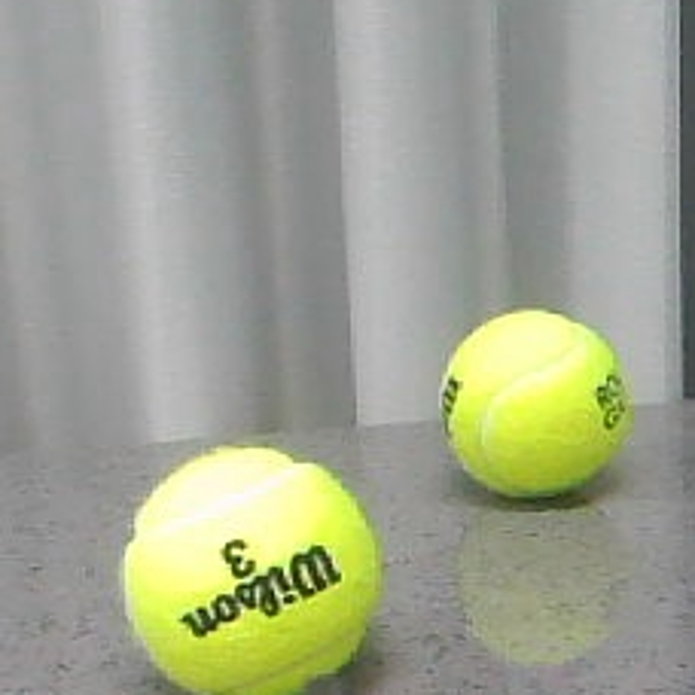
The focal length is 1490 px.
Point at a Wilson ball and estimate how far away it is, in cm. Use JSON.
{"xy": [254, 577], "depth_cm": 37.0}
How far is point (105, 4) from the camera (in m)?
0.619
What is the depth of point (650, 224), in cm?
65.0
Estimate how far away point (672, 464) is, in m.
0.578
